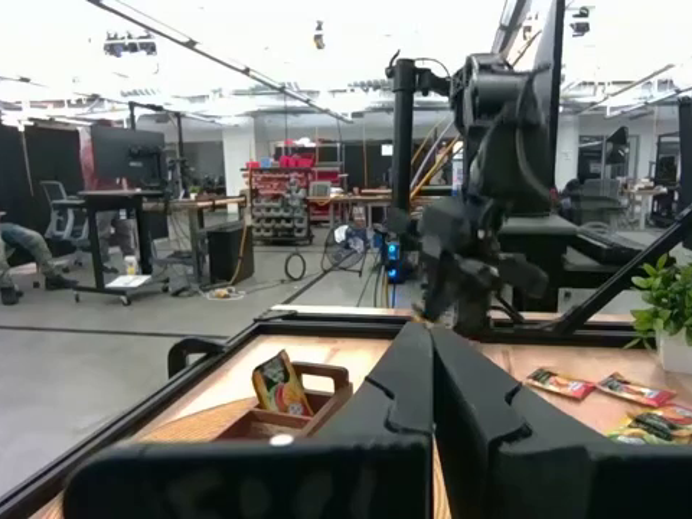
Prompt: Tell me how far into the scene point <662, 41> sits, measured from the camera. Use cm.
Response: The camera is 364.5 centimeters from point <662, 41>.

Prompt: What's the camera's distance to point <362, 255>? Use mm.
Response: It's 4570 millimeters away.

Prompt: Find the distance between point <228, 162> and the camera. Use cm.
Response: 497.3 centimeters, roughly.

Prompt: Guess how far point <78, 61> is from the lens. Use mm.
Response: 4713 millimeters.

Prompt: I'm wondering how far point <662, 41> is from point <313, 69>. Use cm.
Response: Estimated: 309.2 centimeters.

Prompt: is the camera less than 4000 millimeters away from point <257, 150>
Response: No.

